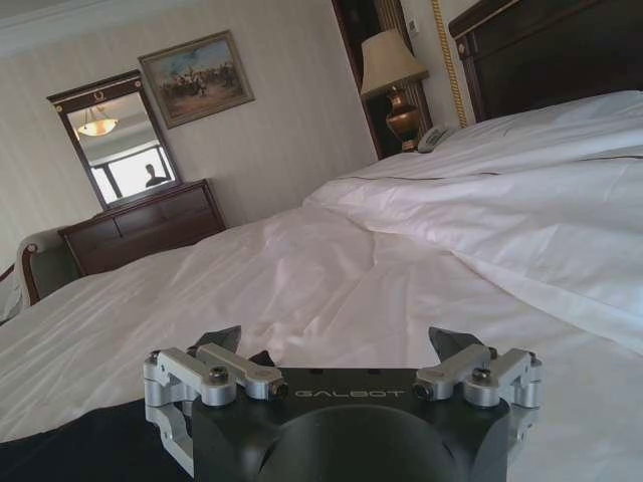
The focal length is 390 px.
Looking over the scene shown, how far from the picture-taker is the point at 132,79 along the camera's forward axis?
3.206 metres

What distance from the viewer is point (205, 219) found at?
10.151ft

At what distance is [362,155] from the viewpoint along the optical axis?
12.338ft

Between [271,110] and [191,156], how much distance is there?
2.697ft

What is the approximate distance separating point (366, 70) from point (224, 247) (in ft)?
5.516

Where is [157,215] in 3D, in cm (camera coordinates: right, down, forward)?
(-123.2, -22.3, 301.7)

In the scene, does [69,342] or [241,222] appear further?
[241,222]

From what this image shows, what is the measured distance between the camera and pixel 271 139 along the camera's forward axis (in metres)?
3.575

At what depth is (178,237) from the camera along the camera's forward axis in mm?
3076

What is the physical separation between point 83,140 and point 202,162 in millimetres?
960

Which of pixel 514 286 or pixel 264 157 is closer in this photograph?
pixel 514 286

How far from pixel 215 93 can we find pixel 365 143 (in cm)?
142.6

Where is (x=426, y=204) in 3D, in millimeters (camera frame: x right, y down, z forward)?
(204, -75, 736)

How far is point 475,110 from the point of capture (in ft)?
6.577

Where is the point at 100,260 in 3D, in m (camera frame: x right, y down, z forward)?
(-1.662, 0.125, 3.001)

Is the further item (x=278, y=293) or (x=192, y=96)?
(x=192, y=96)

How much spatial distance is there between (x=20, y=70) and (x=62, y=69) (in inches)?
11.85

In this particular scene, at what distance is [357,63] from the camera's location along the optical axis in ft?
11.404

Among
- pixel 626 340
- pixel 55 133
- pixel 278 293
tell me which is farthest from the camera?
pixel 55 133

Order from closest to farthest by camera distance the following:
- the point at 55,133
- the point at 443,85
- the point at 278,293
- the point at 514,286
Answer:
the point at 514,286 → the point at 278,293 → the point at 443,85 → the point at 55,133

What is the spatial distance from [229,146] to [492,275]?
3.330 metres

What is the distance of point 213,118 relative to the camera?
3.445m

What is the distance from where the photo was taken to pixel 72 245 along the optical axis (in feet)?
9.661
